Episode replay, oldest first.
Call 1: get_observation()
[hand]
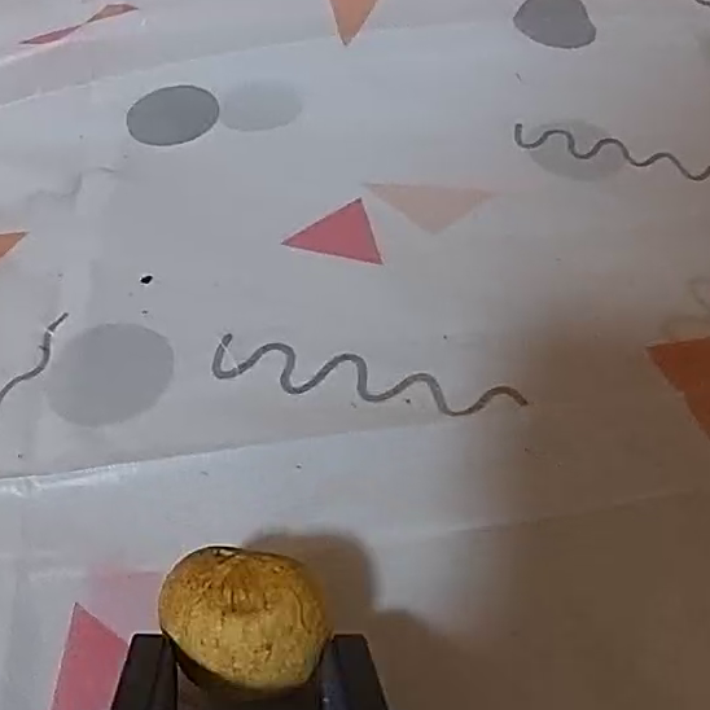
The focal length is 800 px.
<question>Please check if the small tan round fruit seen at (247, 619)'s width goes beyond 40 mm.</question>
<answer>Nope</answer>
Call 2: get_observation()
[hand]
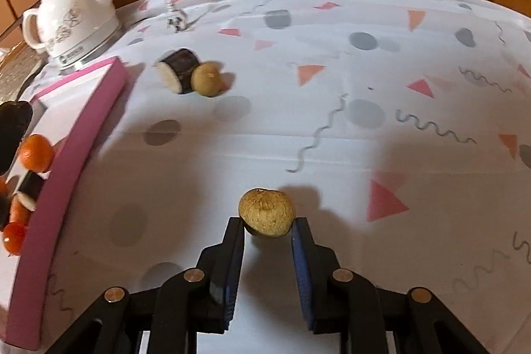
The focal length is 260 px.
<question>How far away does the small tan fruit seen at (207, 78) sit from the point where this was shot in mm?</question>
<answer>207 mm</answer>
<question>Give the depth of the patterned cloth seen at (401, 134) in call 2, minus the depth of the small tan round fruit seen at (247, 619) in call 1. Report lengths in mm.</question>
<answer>56 mm</answer>
